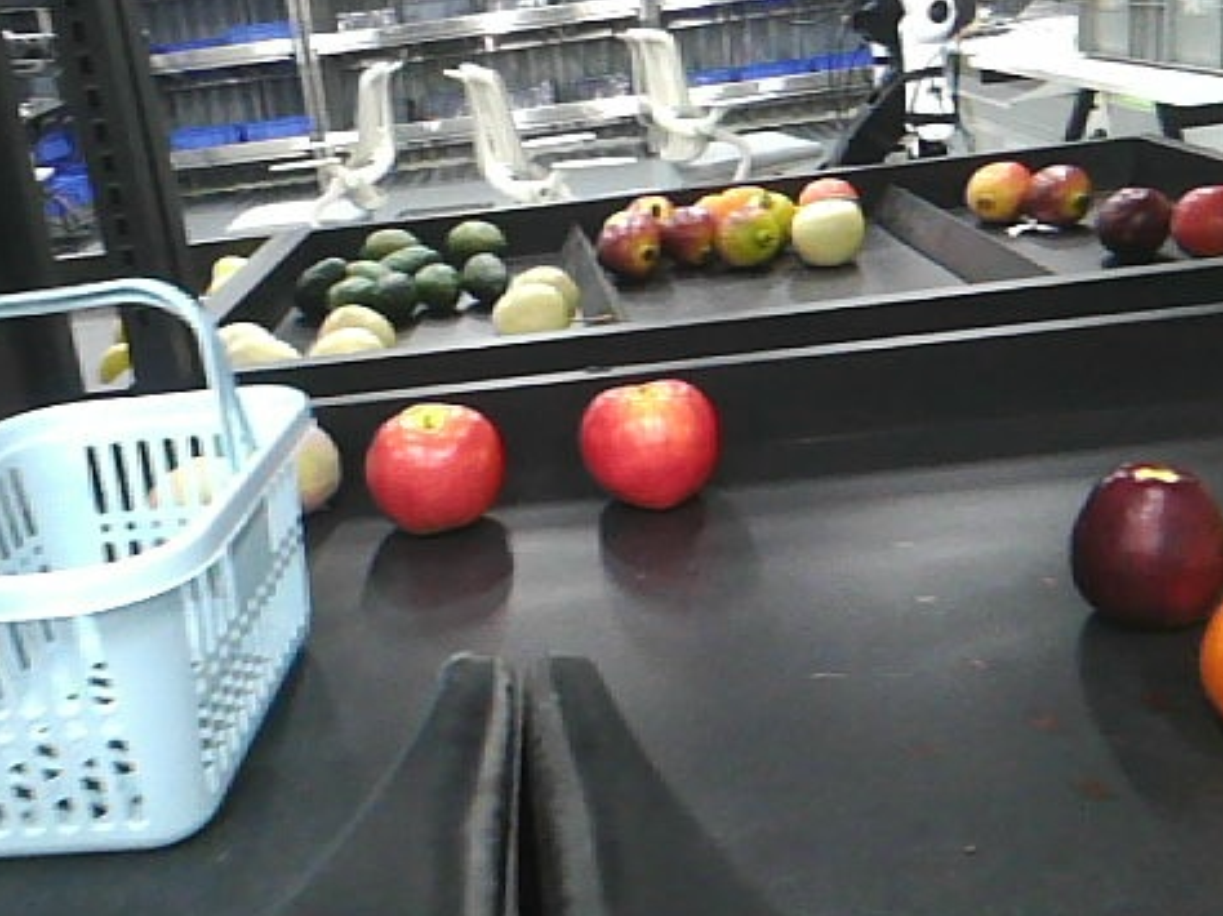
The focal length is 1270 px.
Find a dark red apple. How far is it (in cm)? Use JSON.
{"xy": [1149, 535], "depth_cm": 64.8}
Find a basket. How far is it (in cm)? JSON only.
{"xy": [60, 633], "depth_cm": 54.6}
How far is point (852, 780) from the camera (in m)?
0.580
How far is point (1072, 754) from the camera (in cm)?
58.0
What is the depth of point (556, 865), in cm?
8.7
